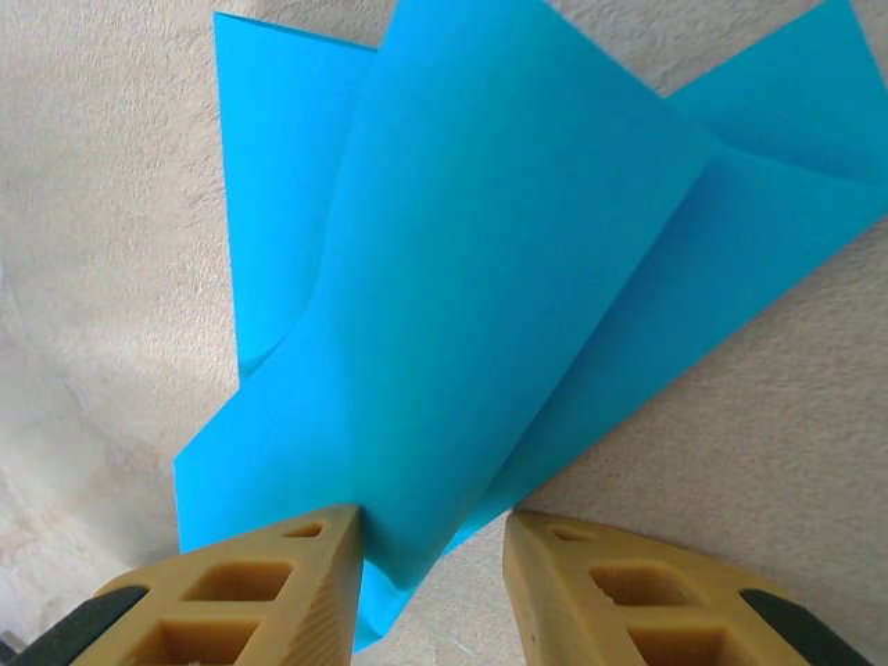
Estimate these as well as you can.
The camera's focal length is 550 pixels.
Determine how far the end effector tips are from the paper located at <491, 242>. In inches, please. 2.2 inches
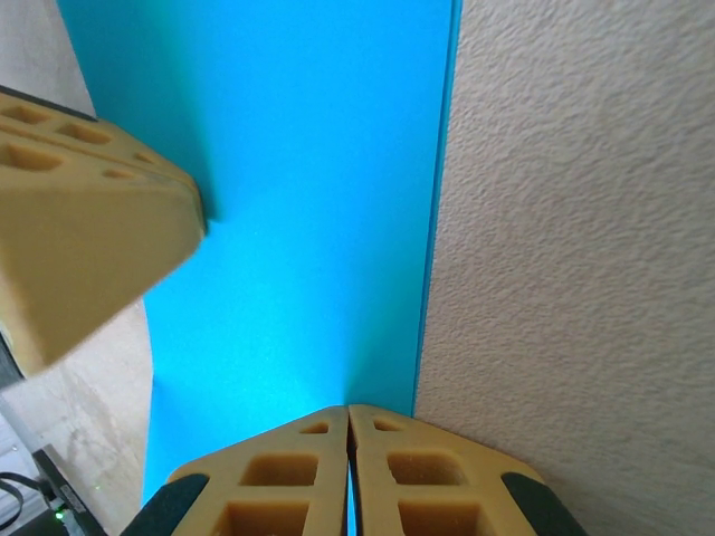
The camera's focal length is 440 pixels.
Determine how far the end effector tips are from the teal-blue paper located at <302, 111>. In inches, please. 2.5 inches
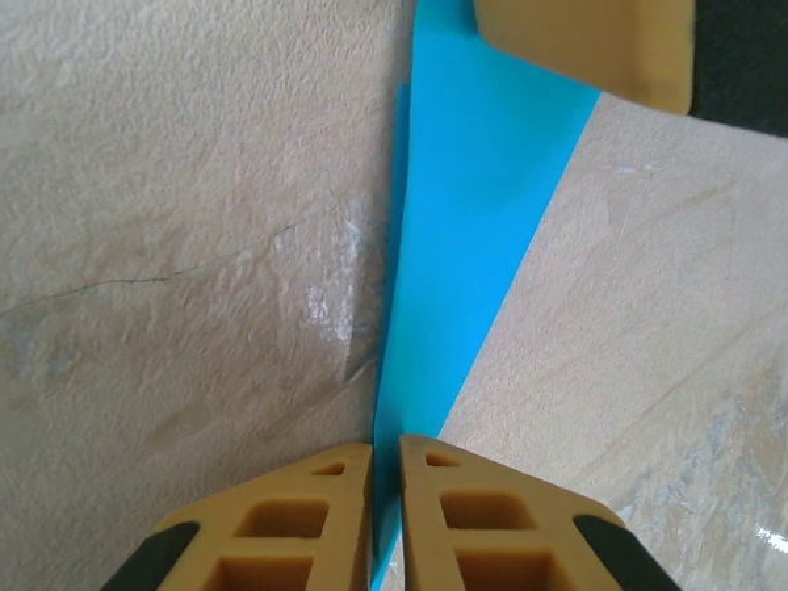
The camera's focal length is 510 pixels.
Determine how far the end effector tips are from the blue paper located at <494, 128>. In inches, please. 2.5 inches
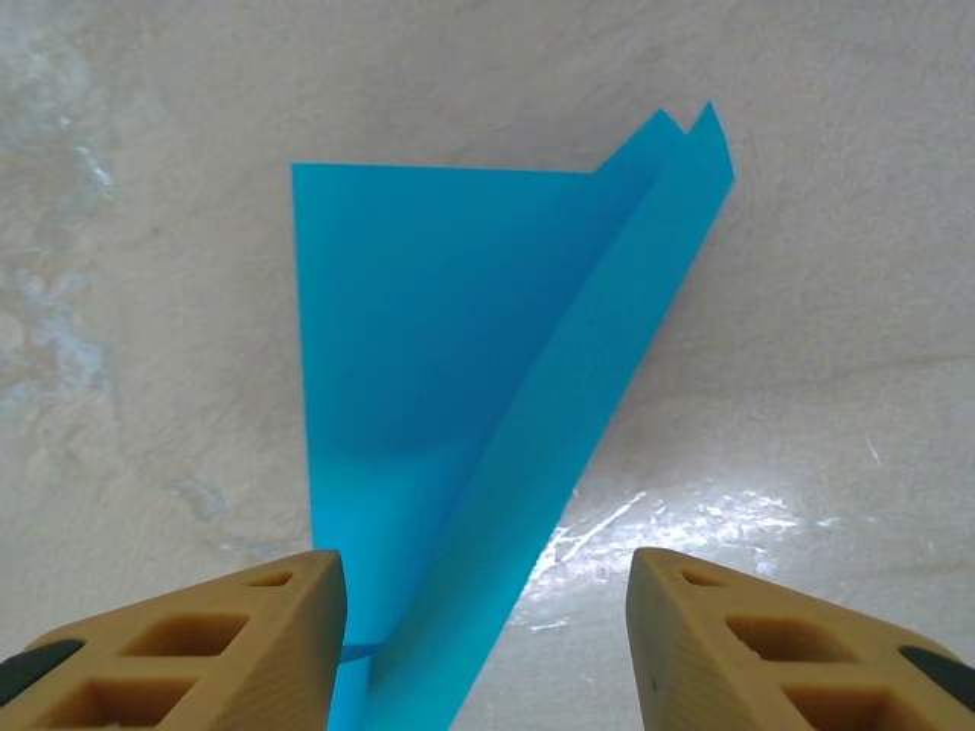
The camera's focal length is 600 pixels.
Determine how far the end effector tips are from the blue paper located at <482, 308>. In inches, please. 2.1 inches
